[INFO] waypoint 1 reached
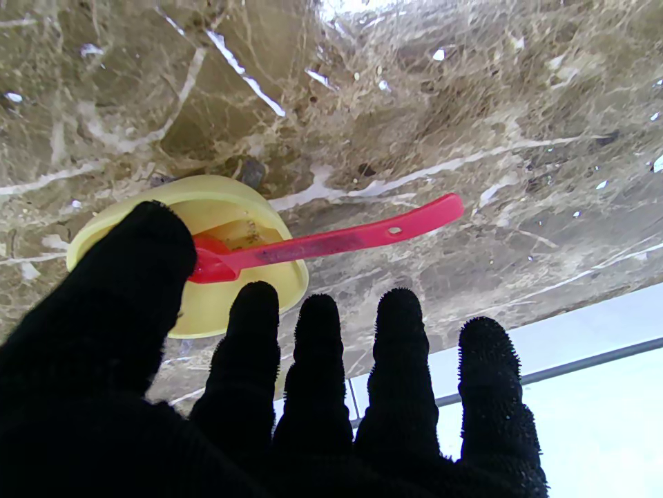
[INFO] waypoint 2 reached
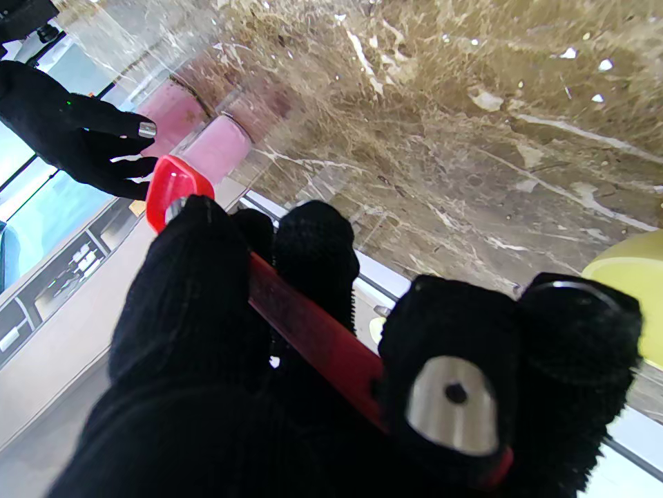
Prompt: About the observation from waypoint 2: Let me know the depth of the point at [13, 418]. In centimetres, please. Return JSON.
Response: {"answer_cm": 73.0}

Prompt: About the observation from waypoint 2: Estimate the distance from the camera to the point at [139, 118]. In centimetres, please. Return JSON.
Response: {"answer_cm": 34.4}

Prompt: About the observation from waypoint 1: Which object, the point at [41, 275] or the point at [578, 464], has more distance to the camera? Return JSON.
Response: {"answer": "point at [578, 464]"}

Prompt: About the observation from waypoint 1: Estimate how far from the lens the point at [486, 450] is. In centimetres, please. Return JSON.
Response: {"answer_cm": 10.5}

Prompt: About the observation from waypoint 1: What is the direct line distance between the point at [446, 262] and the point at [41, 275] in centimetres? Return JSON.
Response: {"answer_cm": 26.0}

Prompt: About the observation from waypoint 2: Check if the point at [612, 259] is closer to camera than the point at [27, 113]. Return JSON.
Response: {"answer": true}

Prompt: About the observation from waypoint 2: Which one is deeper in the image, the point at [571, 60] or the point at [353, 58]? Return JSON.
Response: {"answer": "point at [353, 58]"}

